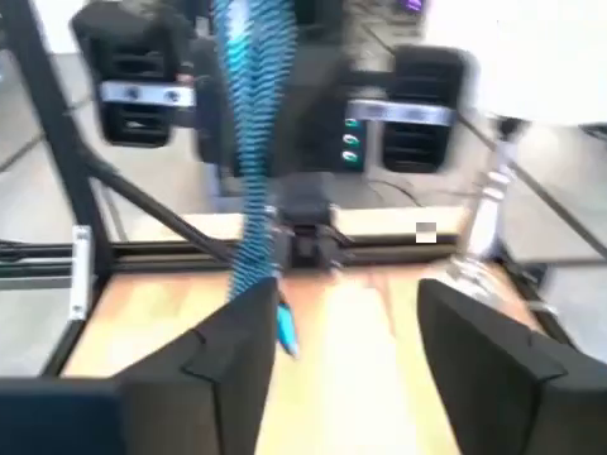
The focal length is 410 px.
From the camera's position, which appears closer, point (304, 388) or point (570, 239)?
point (304, 388)

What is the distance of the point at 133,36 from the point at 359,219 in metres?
0.72

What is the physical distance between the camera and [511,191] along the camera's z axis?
2698 millimetres

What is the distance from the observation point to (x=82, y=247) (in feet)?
2.23

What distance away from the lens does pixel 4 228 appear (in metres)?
2.33

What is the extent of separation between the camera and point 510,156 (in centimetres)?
52.0

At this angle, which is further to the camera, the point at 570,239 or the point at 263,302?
the point at 570,239

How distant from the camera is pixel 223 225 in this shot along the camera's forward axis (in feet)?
2.84

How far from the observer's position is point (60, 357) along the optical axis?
59.5 cm

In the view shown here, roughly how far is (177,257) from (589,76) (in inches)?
26.07

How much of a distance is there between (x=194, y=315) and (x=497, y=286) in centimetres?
49.8

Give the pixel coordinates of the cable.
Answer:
(248, 151)

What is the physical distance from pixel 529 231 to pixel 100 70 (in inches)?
99.26

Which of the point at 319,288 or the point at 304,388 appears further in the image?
the point at 319,288

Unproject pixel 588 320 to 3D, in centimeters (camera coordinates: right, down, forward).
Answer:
(122.7, 40.0, 172.2)

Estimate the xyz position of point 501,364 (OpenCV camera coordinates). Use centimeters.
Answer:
(3.3, 2.3, 6.8)

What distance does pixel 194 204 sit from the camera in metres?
2.41

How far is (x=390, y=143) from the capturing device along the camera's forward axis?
21.0 centimetres
